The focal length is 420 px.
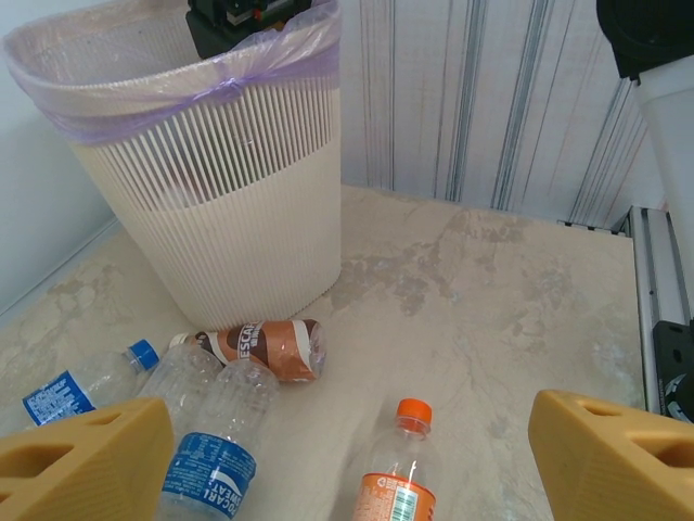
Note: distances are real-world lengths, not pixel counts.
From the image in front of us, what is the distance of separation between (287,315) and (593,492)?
1.422ft

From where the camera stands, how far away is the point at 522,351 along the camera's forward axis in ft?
1.454

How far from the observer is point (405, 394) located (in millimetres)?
418

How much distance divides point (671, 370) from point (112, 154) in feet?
1.729

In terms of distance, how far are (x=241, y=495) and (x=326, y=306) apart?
0.226m

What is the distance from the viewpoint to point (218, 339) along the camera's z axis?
428 millimetres

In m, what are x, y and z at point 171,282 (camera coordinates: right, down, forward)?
(-0.167, 0.024, 0.412)

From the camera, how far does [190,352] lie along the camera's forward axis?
41.3cm

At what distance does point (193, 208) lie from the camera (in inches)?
13.30

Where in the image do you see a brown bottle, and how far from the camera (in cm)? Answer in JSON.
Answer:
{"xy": [265, 345], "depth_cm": 40.3}

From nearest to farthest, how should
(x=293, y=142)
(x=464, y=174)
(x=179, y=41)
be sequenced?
(x=293, y=142) < (x=179, y=41) < (x=464, y=174)

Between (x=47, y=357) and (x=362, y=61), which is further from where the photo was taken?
(x=362, y=61)

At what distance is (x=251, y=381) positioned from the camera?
0.378 m

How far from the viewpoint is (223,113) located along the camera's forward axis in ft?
0.968

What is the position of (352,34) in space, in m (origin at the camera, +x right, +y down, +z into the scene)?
(0.015, -0.315, 0.594)

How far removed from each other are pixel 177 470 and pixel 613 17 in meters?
0.397

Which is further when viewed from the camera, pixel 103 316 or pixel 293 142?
pixel 103 316

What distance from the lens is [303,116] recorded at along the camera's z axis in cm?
33.5

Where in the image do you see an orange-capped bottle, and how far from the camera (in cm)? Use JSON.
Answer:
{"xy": [398, 479], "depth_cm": 30.8}
